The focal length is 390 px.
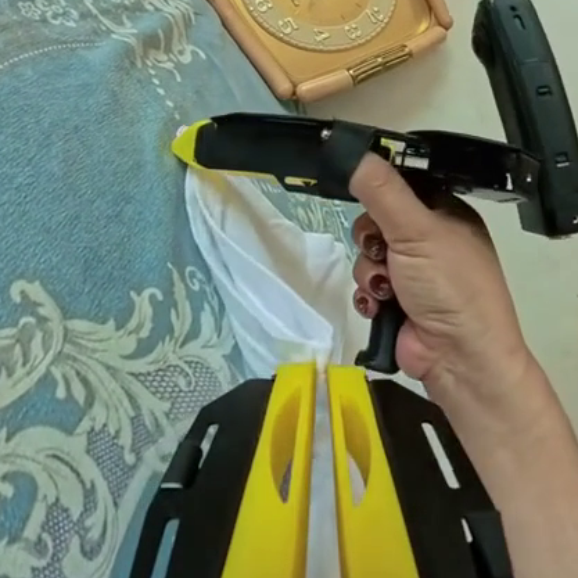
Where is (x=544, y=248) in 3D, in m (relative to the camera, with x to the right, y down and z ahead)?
(0.773, -0.160, 1.054)

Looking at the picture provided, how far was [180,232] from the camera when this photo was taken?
0.296 metres

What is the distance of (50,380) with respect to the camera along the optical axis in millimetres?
155

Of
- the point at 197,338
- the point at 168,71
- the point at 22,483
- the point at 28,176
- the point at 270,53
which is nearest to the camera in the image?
the point at 22,483

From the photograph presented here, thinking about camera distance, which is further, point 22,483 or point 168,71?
point 168,71

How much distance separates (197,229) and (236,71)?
1.554ft

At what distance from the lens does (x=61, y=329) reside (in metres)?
0.172

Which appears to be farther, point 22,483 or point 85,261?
point 85,261

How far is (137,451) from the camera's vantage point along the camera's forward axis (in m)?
0.177

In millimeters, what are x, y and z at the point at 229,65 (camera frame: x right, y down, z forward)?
(-104, -384, 623)

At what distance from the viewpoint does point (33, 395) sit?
14.4 cm

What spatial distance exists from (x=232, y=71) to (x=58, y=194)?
521 millimetres

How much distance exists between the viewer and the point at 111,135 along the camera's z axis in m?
0.275

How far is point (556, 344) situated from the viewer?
119.2 cm

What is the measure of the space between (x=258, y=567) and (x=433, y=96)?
3.620 feet

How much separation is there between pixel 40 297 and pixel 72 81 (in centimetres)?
18.8

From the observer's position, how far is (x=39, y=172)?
0.199 metres

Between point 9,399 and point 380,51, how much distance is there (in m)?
0.959

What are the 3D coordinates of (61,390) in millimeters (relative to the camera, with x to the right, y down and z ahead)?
(-104, 41, 157)

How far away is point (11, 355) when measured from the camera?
14.3 cm

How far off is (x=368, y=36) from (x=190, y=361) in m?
0.900

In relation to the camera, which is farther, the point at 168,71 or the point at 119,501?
the point at 168,71

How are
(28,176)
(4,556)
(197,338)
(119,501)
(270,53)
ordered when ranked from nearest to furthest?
(4,556) → (119,501) → (28,176) → (197,338) → (270,53)
